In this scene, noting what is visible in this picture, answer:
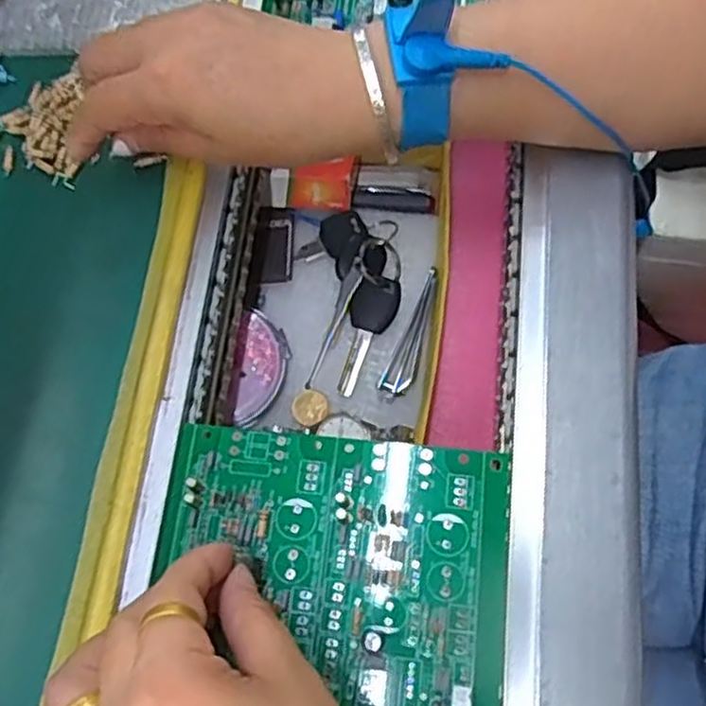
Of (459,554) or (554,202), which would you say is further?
(554,202)

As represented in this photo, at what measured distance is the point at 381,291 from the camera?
1.346 ft

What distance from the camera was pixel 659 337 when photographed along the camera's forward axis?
2.261 feet

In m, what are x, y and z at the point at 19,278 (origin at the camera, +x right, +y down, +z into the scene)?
(-0.149, -0.033, 0.337)

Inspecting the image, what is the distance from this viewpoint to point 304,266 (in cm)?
42.6

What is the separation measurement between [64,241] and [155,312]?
5.7cm

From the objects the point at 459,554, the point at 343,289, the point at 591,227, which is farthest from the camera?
the point at 343,289

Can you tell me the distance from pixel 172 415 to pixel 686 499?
291 mm

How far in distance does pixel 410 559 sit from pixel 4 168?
26.1 centimetres

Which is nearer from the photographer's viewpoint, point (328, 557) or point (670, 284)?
point (328, 557)

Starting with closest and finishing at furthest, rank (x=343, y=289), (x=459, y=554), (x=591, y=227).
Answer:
(x=459, y=554), (x=591, y=227), (x=343, y=289)

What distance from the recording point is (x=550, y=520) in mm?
285

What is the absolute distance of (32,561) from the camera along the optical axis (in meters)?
0.295

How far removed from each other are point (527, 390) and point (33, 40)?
0.985 ft

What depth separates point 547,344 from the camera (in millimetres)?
309

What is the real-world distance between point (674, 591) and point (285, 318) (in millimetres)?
268

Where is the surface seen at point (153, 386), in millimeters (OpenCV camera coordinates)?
(-83, 14, 315)

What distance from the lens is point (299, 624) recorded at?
288mm

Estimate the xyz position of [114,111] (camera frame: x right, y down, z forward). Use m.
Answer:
(-0.095, -0.097, 0.301)

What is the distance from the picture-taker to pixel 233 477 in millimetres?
310

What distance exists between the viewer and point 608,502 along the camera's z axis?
0.940ft

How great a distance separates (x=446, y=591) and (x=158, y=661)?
0.121 metres

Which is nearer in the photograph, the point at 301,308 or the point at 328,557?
the point at 328,557
